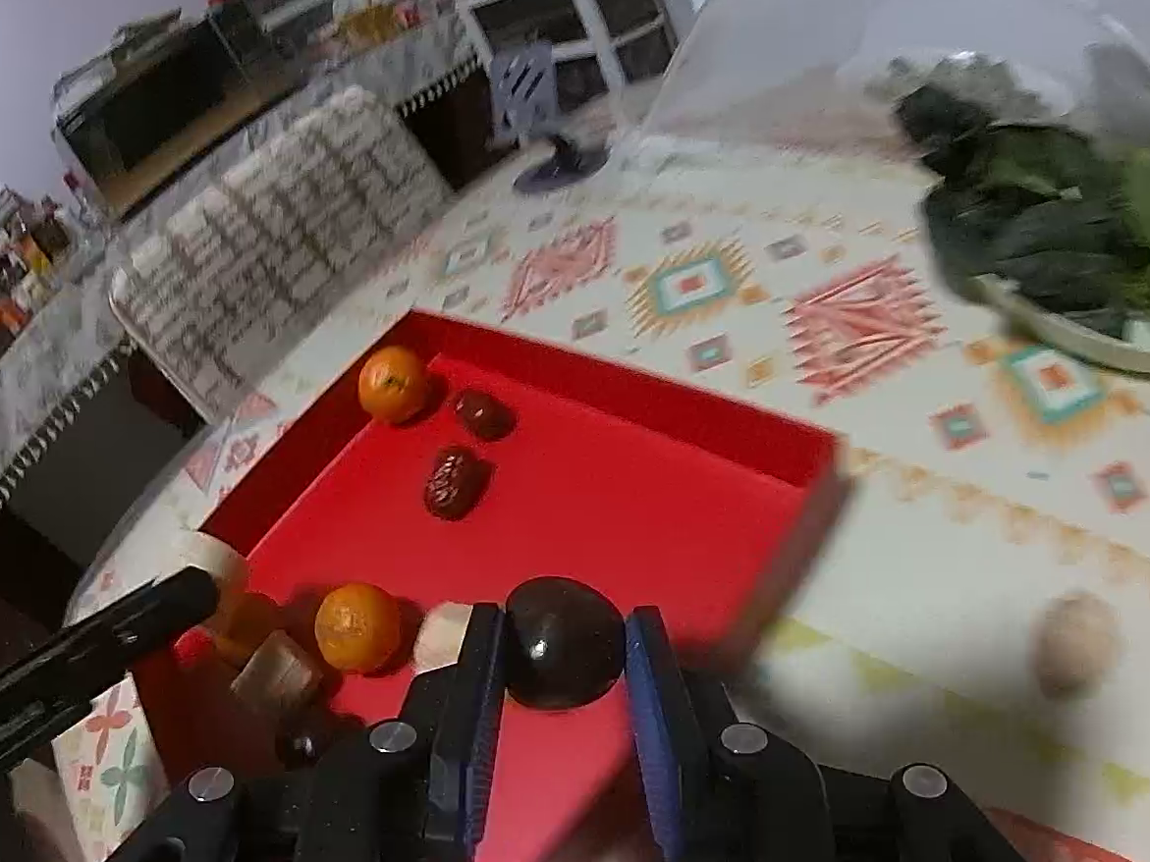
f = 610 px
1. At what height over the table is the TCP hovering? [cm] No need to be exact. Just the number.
6
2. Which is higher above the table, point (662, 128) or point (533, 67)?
point (533, 67)
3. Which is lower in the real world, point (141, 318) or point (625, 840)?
point (625, 840)
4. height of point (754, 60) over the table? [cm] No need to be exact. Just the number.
6
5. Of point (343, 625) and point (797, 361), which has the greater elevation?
point (343, 625)
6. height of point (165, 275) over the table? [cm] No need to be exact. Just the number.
8
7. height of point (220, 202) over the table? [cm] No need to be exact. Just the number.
10
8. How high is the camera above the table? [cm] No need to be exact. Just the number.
18
